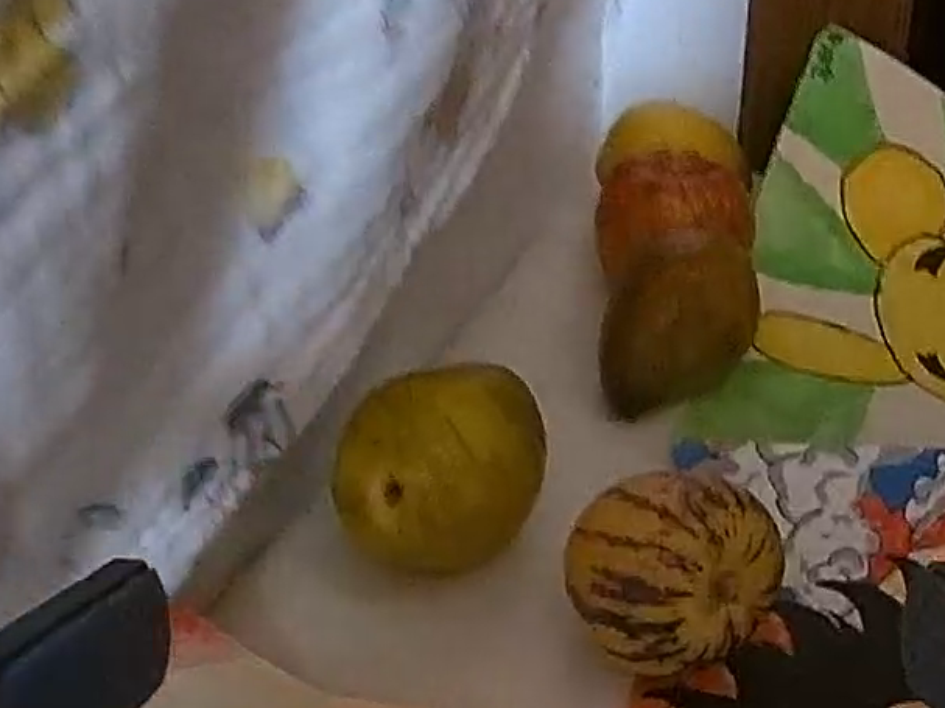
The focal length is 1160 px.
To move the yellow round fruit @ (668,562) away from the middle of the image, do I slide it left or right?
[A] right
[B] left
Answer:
[A]
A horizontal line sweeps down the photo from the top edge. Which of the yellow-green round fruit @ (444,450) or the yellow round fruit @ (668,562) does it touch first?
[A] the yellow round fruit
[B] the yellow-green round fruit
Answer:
[B]
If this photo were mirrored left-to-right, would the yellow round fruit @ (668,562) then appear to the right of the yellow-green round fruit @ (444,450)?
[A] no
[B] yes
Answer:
[A]
